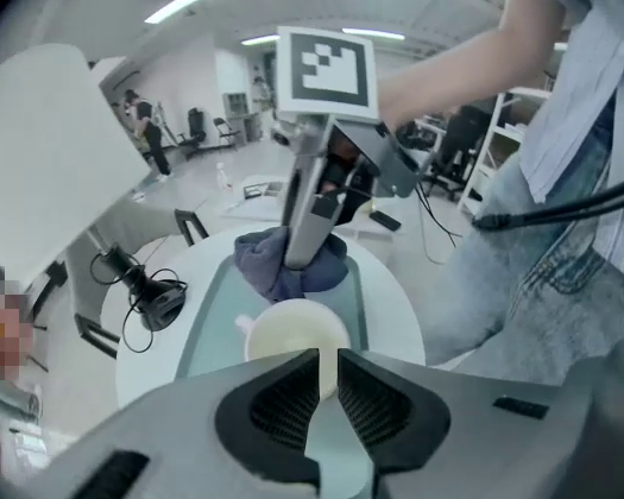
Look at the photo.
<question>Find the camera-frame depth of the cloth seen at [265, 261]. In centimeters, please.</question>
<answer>14.0 cm.</answer>
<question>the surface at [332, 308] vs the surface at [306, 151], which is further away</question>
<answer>The surface at [332, 308].</answer>
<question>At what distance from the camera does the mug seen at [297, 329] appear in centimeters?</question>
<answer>14.0 cm.</answer>
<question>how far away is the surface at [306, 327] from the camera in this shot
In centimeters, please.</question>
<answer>14.0 cm.</answer>
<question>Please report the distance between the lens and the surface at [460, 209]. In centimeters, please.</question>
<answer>190.4 cm.</answer>
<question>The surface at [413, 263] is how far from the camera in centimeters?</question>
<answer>124.9 cm.</answer>
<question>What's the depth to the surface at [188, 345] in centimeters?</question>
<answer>20.1 cm.</answer>
